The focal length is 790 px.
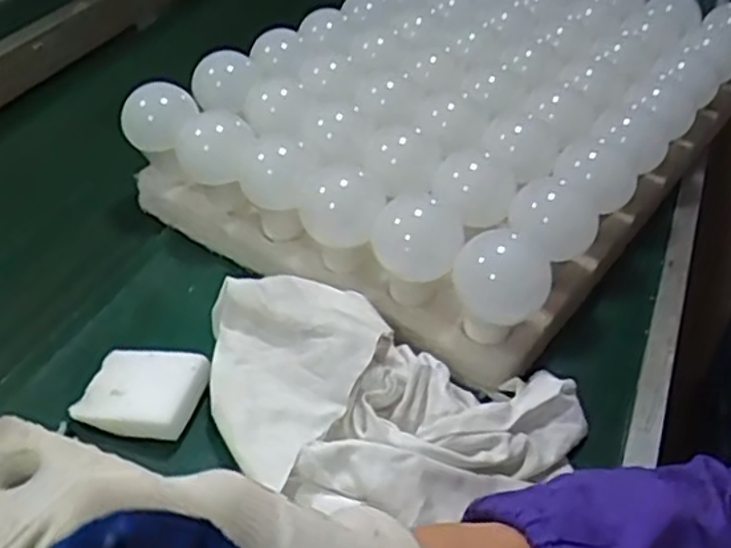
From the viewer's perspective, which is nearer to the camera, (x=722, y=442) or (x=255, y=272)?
(x=255, y=272)

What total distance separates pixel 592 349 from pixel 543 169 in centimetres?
14.5

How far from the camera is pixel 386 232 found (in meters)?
0.528

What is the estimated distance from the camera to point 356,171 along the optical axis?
1.821ft

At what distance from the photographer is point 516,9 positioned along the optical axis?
30.60 inches

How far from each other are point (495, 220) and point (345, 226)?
0.366 ft

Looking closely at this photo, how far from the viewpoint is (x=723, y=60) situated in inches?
28.22

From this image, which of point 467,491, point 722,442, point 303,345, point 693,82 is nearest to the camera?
point 467,491

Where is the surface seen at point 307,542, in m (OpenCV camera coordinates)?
(-0.017, 0.080, 0.236)

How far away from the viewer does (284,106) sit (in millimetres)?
641

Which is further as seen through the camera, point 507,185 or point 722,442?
point 722,442

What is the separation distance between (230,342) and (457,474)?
0.562 feet

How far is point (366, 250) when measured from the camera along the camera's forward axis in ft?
1.829

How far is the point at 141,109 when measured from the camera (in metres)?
0.634

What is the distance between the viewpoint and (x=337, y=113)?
0.623 m

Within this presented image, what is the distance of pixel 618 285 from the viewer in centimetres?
63.7

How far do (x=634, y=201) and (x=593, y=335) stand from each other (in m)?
0.115

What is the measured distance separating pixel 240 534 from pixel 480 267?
0.984ft

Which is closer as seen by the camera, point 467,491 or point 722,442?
point 467,491

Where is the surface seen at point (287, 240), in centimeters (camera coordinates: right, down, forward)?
(-6.0, -2.6, 60.6)

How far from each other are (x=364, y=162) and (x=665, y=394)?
27.3cm

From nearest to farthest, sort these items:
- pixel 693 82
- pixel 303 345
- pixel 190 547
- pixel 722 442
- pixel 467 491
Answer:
pixel 190 547 → pixel 467 491 → pixel 303 345 → pixel 693 82 → pixel 722 442

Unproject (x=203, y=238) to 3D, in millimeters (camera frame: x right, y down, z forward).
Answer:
(-134, -30, 652)
